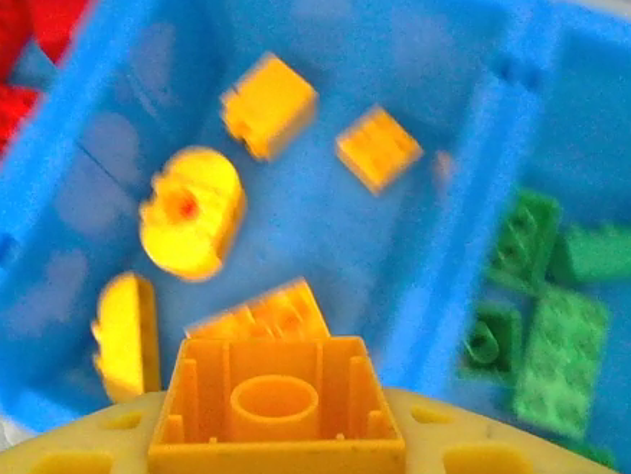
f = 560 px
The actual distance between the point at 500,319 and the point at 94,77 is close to 20.1cm.
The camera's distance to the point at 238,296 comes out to 30.0cm.
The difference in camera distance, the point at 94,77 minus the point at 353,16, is -4.8cm.
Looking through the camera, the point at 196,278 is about 29.7cm away.
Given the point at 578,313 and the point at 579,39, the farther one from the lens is the point at 578,313.
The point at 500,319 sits 26.0cm from the camera.
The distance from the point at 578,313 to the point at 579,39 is 13.1cm.
